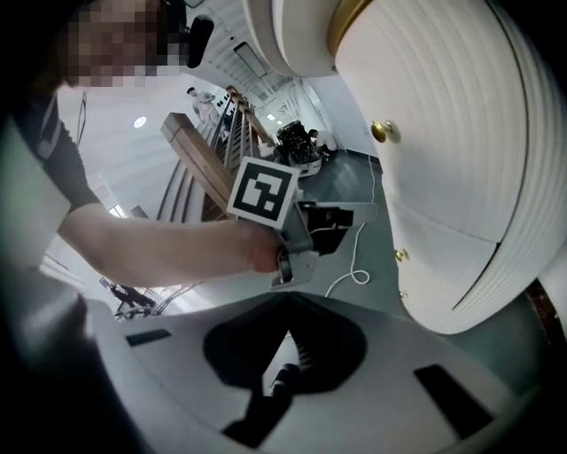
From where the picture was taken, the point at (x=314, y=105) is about 8 feet away.
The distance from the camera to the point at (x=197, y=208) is 7 feet.
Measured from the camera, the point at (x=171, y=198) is 6 feet away.
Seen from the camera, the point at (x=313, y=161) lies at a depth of 9 feet.
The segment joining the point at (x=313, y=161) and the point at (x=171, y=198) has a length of 9 feet.
